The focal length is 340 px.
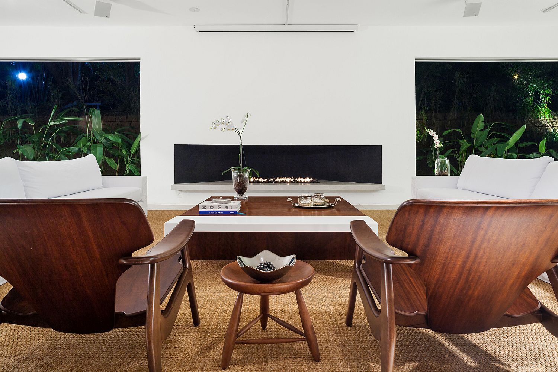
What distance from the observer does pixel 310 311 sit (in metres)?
1.79

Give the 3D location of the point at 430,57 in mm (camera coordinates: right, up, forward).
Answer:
(2285, 1932, 5109)

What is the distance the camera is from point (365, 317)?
1.72 m

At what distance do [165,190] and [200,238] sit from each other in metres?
2.97

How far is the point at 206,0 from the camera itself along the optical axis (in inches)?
165

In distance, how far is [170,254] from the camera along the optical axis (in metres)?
1.08

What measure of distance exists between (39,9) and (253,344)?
5232 mm

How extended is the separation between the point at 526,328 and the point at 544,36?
207 inches

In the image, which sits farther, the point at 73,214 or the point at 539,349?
the point at 539,349

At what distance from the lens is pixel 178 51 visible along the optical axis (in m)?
5.09

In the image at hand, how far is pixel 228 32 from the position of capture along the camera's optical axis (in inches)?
198

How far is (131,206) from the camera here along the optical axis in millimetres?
975

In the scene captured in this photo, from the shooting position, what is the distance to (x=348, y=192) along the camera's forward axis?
16.8 feet

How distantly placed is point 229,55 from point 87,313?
4653 mm

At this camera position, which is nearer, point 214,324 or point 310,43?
point 214,324

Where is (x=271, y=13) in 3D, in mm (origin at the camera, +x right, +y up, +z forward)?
(-98, 2326, 4594)

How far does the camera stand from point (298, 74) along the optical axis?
510cm

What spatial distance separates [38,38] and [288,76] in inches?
148

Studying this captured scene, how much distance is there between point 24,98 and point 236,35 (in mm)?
3475

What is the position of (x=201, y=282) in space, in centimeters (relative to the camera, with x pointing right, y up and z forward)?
(-50, -63, 221)

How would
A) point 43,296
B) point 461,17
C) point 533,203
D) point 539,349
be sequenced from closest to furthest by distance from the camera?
point 533,203, point 43,296, point 539,349, point 461,17

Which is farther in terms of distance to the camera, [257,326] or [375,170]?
[375,170]

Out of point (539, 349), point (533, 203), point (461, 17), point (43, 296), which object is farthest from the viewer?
point (461, 17)
